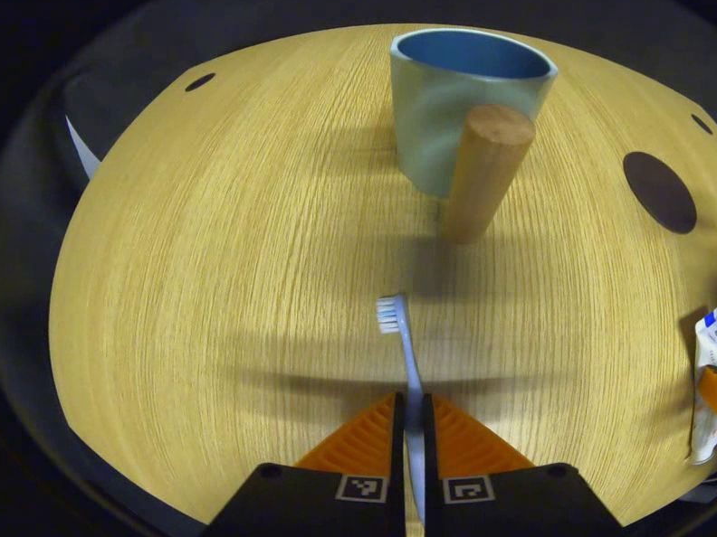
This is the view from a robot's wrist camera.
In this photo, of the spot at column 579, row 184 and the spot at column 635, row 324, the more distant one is the spot at column 579, row 184.
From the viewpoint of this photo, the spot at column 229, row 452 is 14.7 cm away.
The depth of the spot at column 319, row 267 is 17.7 cm.
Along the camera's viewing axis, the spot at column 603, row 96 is 20.3 cm out.
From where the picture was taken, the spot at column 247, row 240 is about 19.4 cm away.
